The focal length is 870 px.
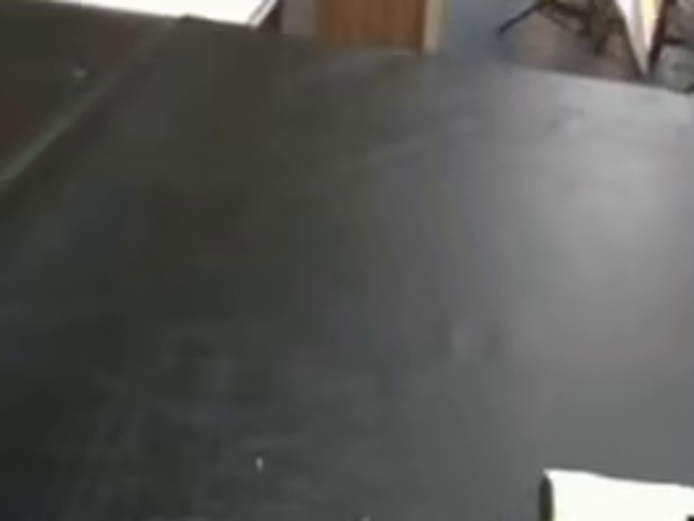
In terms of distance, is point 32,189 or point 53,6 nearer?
point 32,189

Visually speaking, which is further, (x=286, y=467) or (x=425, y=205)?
(x=425, y=205)

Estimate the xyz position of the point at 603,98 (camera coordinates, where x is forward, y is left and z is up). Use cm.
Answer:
(53.1, -16.1, 10.1)

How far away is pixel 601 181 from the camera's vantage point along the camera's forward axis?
1.411ft

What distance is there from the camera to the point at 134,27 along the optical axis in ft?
1.838

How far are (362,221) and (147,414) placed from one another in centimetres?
14.4

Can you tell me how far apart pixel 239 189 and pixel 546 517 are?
0.218 m

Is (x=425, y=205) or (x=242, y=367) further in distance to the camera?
(x=425, y=205)

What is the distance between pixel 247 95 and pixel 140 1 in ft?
0.606

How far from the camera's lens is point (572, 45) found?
3.232m

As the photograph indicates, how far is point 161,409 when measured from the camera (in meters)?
0.269

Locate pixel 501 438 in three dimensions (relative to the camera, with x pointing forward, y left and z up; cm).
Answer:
(26.4, -4.9, -5.6)

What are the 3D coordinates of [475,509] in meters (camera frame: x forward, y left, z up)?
(0.238, -0.036, -0.070)

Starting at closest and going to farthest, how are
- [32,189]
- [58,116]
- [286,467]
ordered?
[286,467] < [32,189] < [58,116]

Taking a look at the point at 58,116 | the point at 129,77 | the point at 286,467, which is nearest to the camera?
the point at 286,467

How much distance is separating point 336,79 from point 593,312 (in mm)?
245

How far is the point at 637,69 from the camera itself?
3040 millimetres

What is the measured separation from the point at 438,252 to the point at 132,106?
0.616 feet

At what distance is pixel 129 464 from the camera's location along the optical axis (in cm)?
24.9

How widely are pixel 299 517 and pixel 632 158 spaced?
30.4 cm

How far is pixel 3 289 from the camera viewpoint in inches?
12.53

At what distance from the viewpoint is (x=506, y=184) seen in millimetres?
419

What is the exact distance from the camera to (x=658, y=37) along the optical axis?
9.966 feet
